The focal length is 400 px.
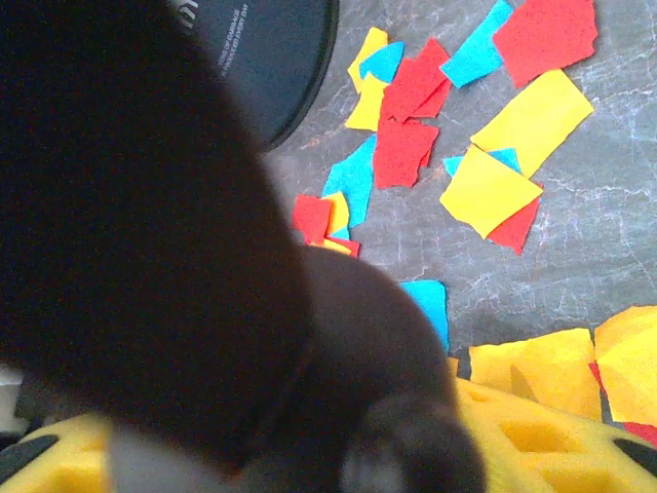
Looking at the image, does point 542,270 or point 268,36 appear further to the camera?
point 268,36

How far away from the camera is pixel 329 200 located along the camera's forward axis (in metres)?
0.38

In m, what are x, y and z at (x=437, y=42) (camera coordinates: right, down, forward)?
(0.080, -0.152, 0.302)

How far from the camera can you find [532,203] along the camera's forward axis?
0.24 meters

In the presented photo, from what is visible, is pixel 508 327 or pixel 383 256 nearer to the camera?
pixel 508 327

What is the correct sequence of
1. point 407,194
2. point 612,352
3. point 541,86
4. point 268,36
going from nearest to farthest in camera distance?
point 612,352
point 541,86
point 407,194
point 268,36

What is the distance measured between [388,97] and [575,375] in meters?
0.24

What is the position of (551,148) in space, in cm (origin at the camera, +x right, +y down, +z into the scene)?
(12.7, -5.5, 23.0)

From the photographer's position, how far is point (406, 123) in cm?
31.6

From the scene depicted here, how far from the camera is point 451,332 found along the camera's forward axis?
27.0cm

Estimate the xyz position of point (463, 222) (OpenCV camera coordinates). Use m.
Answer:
(0.088, -0.014, 0.271)

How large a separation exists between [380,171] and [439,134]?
60mm

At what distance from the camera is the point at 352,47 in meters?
0.38

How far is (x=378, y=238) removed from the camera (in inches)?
12.98

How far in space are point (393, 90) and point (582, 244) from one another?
0.19 metres

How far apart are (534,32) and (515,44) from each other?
0.01 m

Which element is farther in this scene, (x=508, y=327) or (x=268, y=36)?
(x=268, y=36)

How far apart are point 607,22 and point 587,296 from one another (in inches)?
5.84

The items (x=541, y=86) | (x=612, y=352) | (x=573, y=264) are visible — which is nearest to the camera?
(x=612, y=352)

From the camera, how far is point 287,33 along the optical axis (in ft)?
1.22

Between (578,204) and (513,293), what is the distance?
0.06 m

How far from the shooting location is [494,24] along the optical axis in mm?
266

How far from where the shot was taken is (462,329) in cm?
26.4
